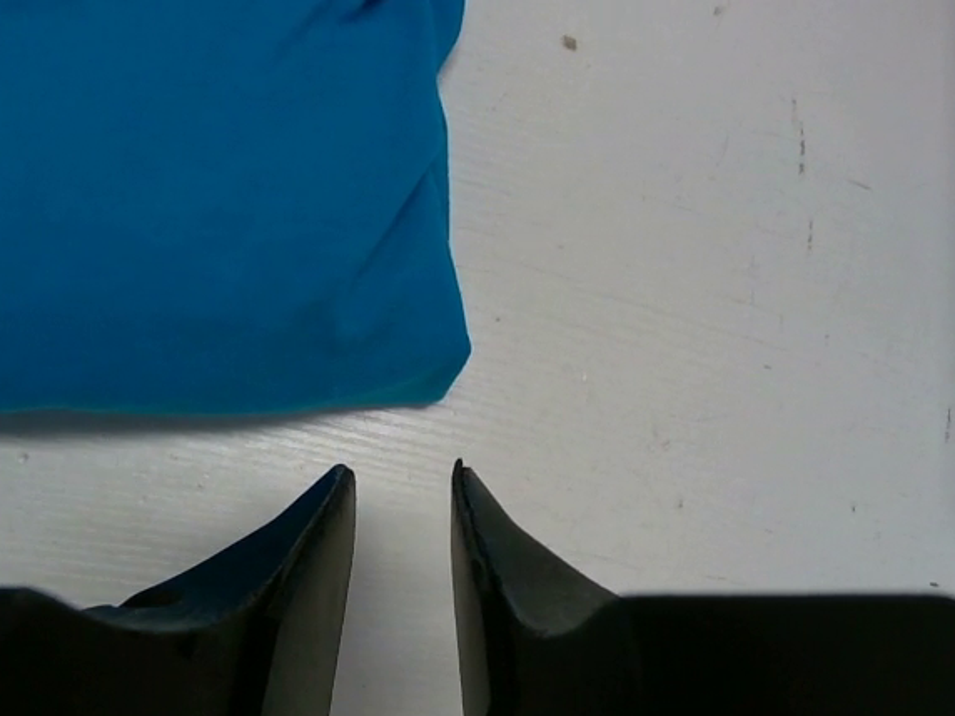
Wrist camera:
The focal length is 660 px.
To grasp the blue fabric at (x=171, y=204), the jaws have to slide left.
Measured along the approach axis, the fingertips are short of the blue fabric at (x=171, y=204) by 57 millimeters.
